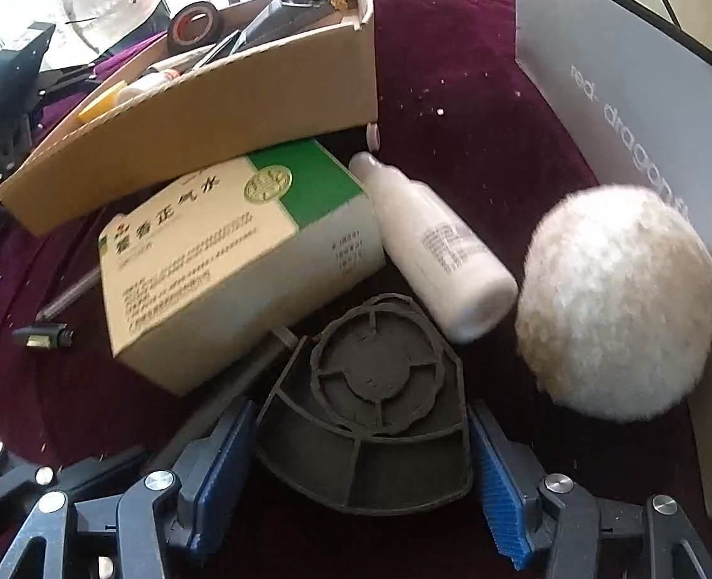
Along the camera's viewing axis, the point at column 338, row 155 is 18 centimeters out.
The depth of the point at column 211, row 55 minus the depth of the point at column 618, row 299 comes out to 16 centimeters.
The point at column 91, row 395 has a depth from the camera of 15 centimeters.
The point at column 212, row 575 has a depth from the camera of 11 centimeters.
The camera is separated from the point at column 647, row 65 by 9 centimeters.
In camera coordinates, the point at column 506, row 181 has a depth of 17 centimeters.
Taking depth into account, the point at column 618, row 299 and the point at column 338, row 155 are 14 centimeters apart.
